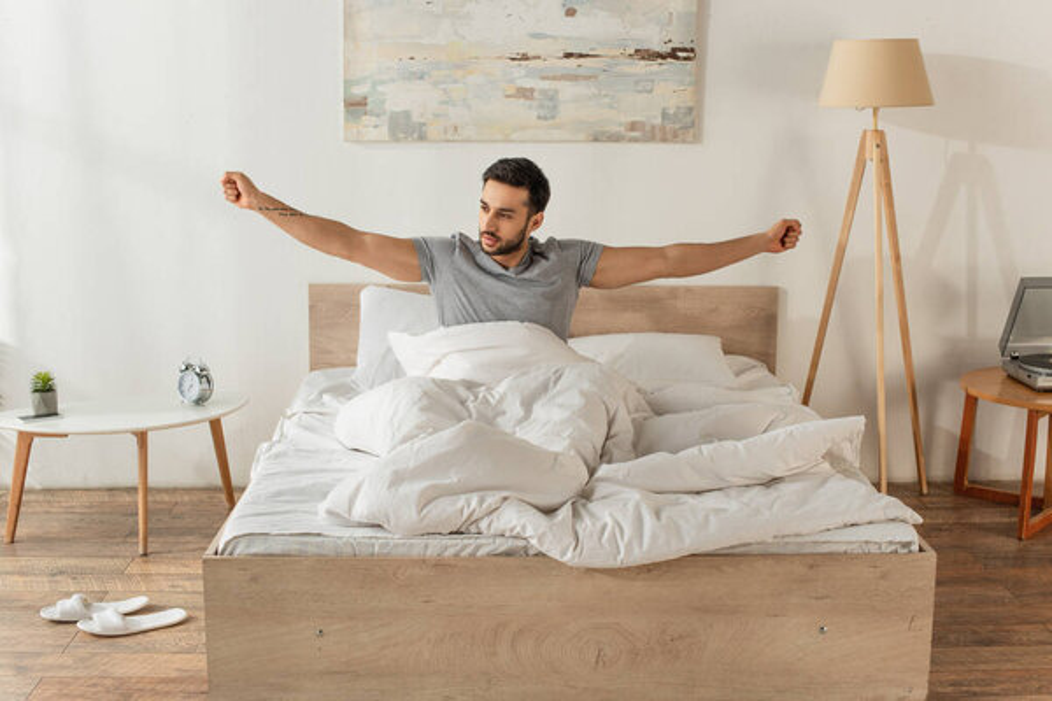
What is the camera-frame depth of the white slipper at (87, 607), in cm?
279.9
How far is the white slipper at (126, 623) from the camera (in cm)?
273.0
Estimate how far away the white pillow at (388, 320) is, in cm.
350.8
